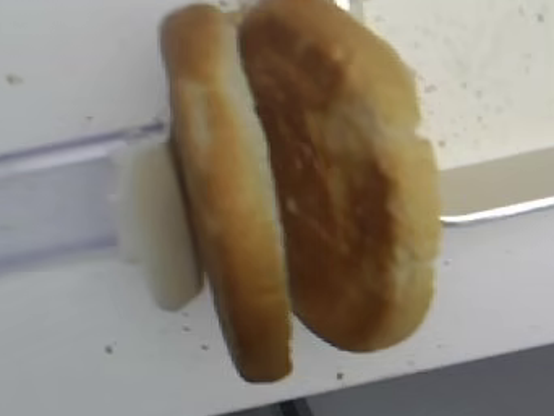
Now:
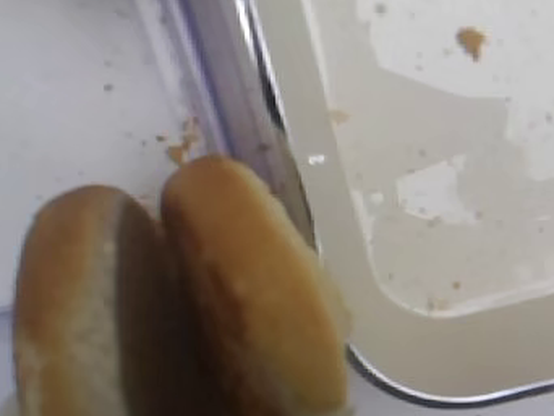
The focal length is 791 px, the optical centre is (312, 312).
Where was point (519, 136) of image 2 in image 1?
[497, 23]
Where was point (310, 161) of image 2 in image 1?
hidden
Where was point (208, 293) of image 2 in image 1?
[302, 77]
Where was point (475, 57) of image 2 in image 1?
out of view
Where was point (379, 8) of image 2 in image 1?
out of view
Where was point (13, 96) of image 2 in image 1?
out of view
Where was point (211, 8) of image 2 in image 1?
out of view
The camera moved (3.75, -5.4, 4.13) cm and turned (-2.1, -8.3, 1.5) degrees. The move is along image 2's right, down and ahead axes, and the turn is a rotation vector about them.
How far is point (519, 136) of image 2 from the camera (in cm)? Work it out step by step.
Match in image 1: (497, 23)
Lens distortion: small
Without the rotation = (497, 23) rotated by (2.1, 8.3, -1.5) degrees = (618, -31)
Parallax in y = -31 - 136 = -167 px
Pixels from centre = -31 - 312 = -343 px
Depth = (focal length × move down - pixels from centre × move ahead) / parallax = (791 × (-5.4) - (-343) × 4.13) / (-167) = (-4271.4 - (-1416.59)) / (-167) = -2854.81 / (-167) = 17.1 cm
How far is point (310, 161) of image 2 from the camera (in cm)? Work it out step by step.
Match in image 1: hidden, so can't triangulate
Depth ≈ 17.2 cm
